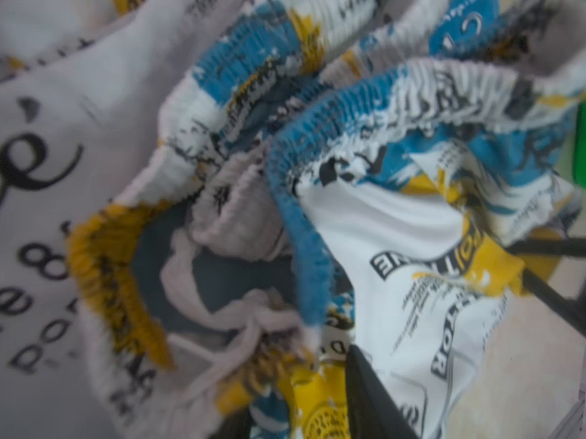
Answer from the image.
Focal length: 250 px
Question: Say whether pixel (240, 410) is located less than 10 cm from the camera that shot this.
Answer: Yes

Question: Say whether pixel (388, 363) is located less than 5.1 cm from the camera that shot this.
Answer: No

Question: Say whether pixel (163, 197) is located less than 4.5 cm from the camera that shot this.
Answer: No

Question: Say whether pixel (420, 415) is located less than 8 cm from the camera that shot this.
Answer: No

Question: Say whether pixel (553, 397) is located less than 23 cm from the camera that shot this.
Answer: No

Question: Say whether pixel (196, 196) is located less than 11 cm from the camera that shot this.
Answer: Yes

